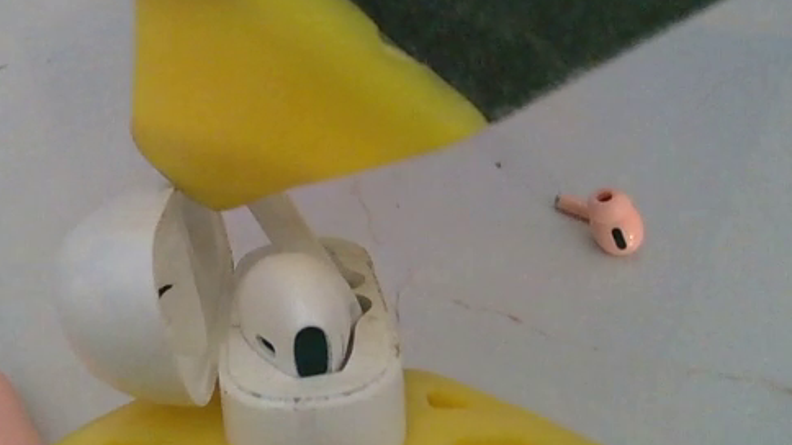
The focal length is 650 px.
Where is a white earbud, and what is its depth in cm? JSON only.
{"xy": [297, 303], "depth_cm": 6.5}
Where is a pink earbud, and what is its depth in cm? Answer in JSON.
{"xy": [616, 224], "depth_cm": 20.3}
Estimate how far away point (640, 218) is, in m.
0.222
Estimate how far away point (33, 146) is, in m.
0.278
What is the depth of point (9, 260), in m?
0.224
